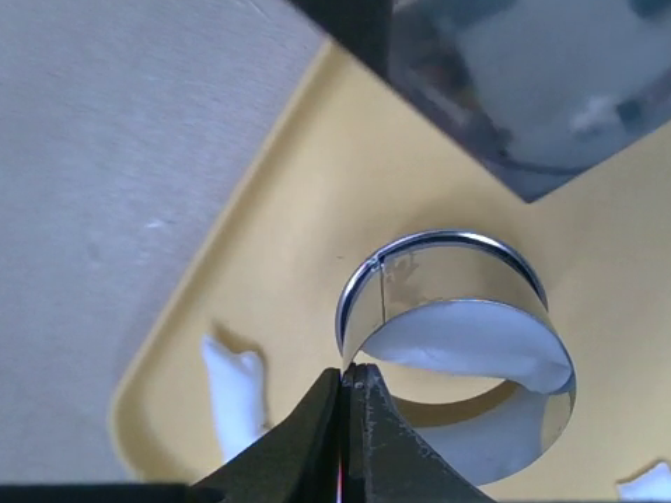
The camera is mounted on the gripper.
Given point (48, 401) and point (273, 196), the farther one from the lens is point (48, 401).
Point (437, 49) appears at a camera distance of 16.2 cm.
A straight line from point (499, 116) to point (198, 320) would be 11.7 cm long.
Point (499, 116) sits 16.6 cm from the camera.
As far as I can tell, point (97, 37) is 18.0 cm from the camera.
